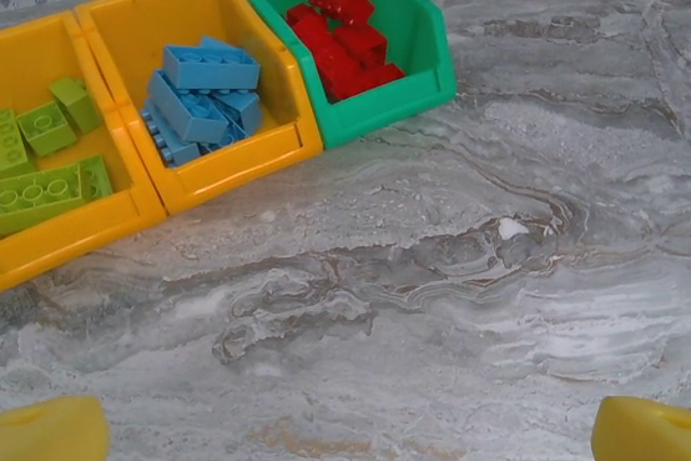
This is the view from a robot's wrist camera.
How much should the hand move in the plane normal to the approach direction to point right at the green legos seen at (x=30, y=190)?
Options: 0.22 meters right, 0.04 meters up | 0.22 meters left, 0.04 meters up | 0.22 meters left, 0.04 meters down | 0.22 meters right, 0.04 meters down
0.22 meters left, 0.04 meters down
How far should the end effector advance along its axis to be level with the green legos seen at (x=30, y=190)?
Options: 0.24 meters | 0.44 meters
0.24 meters
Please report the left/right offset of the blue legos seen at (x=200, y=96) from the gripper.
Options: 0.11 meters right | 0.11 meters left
0.11 meters left
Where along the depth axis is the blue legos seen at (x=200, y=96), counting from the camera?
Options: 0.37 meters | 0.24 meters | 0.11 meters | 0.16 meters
0.37 meters
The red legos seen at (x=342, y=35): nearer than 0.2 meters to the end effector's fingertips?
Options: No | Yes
No
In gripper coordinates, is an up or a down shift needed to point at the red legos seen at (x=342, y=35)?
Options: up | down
up
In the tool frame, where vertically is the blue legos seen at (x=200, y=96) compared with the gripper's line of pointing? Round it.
0.01 meters up
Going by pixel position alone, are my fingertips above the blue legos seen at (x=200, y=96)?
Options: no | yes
no
